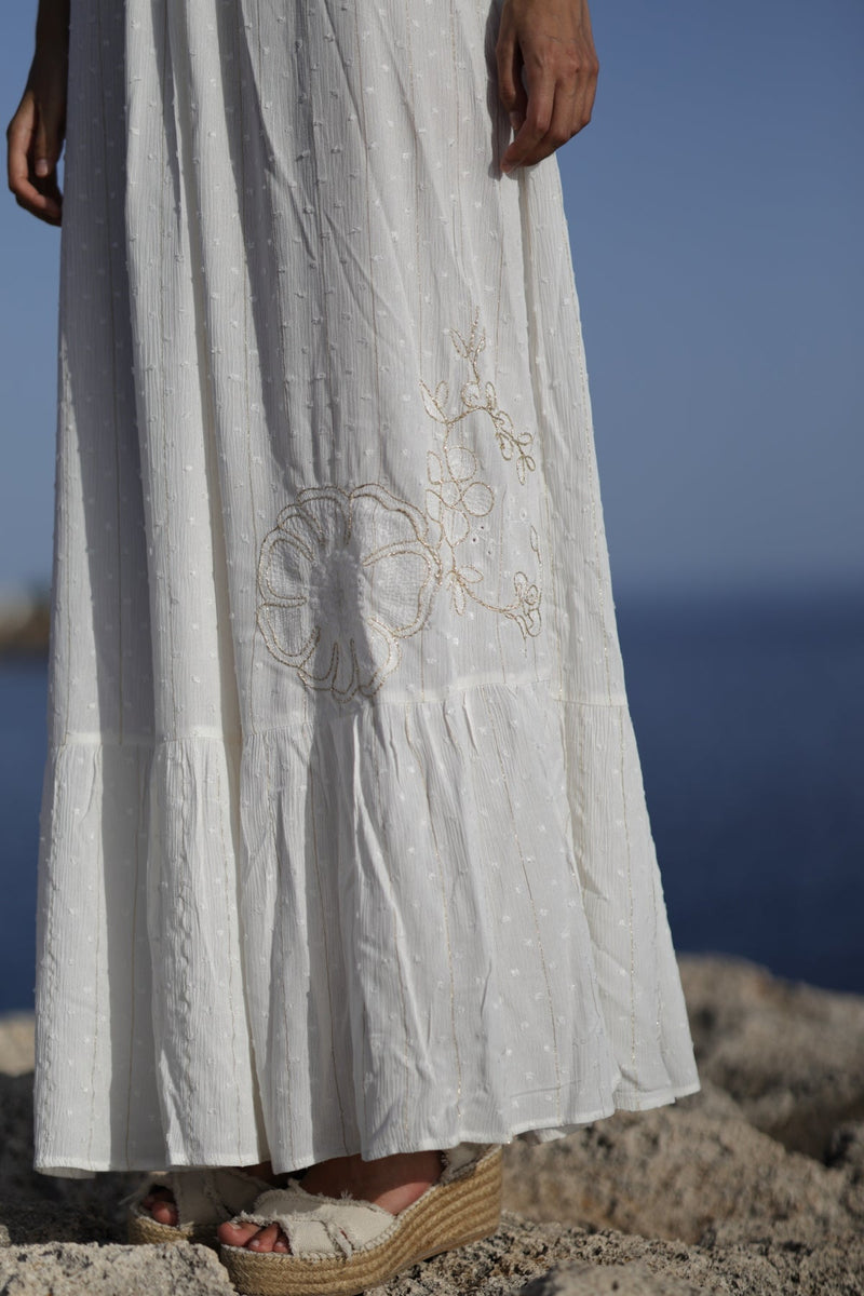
Looking through the camera, the espadrille wedge sandal at (x=193, y=1204) is about one hundred forty-two centimetres away.
